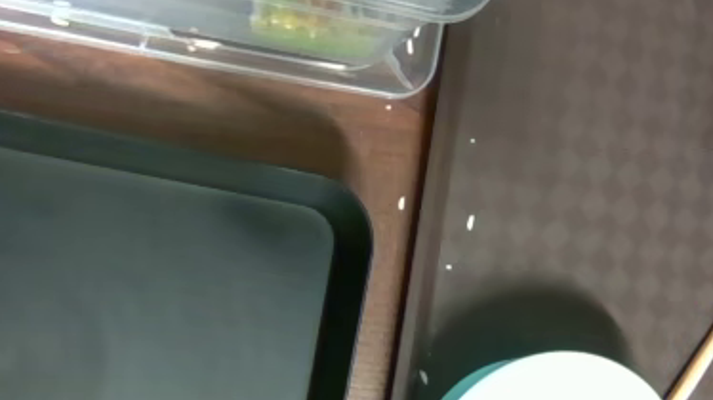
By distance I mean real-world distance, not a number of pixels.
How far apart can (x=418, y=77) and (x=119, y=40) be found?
123 millimetres

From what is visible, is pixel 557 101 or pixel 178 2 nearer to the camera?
pixel 178 2

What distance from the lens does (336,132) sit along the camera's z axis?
27.5 centimetres

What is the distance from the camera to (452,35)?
28.4 centimetres

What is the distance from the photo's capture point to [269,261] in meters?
0.266

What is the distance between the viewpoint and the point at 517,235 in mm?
283

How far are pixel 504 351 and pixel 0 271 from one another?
0.210 meters

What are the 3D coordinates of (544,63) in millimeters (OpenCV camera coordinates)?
(89, -64, 291)

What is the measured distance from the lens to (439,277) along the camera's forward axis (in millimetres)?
276

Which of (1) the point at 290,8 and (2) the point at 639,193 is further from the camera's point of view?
(2) the point at 639,193

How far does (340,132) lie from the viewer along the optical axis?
0.903 ft

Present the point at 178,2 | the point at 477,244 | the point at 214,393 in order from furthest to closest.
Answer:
the point at 477,244
the point at 214,393
the point at 178,2

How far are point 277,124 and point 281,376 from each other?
0.107 metres

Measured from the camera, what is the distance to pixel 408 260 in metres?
0.276

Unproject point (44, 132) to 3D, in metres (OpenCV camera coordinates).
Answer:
(-0.113, -0.024, 0.243)

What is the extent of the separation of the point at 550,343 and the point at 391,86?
0.459ft

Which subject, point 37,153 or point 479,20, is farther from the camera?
point 479,20

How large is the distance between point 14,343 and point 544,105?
0.246 metres

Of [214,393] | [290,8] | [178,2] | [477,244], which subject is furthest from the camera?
[477,244]

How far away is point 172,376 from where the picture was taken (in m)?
0.257

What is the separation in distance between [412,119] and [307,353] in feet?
0.371

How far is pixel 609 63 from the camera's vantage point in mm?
296

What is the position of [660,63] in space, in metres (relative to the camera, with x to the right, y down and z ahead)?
(0.153, -0.069, 0.301)
